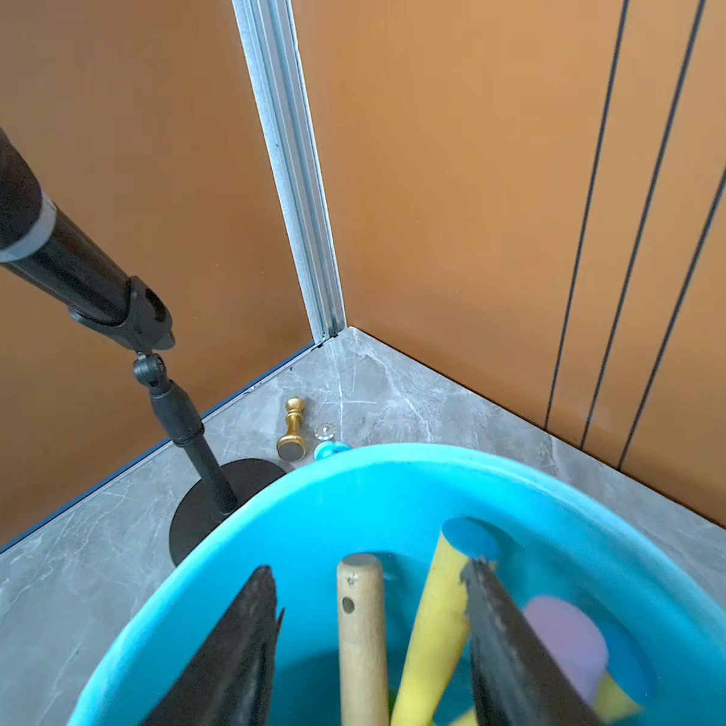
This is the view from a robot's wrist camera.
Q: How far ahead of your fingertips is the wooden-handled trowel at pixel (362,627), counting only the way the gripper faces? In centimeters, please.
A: Roughly 5.2 centimeters ahead of the tips.
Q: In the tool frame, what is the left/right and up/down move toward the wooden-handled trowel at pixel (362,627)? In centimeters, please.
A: Move 0.6 centimeters to the left and 10.0 centimeters down.
